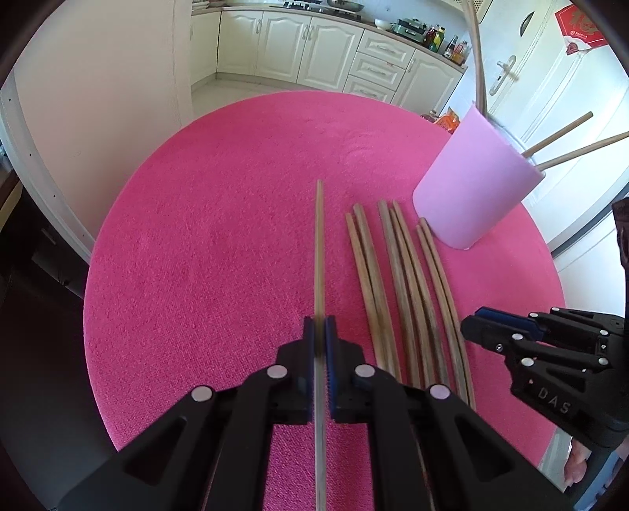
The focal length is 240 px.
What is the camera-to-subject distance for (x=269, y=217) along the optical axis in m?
0.161

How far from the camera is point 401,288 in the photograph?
155 mm

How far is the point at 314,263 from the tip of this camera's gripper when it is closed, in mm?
41

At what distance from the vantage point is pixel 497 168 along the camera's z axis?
120mm

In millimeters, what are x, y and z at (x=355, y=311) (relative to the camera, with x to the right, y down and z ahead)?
(24, 29, 143)

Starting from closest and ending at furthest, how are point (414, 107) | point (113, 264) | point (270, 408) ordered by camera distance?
point (270, 408) < point (113, 264) < point (414, 107)

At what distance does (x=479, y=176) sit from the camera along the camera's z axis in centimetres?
13.5

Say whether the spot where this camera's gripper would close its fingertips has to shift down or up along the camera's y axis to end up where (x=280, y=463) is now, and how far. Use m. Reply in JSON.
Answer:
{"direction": "down", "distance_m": 0.069}

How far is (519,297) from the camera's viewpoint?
0.612 ft

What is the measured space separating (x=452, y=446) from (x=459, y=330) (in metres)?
0.129

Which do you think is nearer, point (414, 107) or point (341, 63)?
point (341, 63)

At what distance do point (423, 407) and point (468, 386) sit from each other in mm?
106

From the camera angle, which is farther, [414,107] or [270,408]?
[414,107]

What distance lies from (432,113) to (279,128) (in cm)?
184.4

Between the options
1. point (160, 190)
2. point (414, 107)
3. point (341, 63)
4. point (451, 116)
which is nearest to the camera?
point (160, 190)

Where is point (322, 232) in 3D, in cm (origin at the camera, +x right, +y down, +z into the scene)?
(0.4, -1.9, 15.4)

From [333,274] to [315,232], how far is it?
0.030 m

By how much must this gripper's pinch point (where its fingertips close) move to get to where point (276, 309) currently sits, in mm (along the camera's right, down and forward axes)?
(-22, -9, 3)

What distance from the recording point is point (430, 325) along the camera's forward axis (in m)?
0.148

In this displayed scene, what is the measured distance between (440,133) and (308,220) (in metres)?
0.313

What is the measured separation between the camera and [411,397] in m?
0.066

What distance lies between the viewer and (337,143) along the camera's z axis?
0.222 meters

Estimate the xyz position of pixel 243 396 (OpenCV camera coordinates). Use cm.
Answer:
(-2.1, 3.8, 6.0)

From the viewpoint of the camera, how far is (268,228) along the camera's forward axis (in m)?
0.157

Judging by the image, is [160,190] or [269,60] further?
[269,60]

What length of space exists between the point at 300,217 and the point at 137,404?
0.161 meters

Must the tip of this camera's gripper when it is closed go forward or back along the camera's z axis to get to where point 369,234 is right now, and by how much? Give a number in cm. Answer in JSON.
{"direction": "forward", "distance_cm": 3.8}
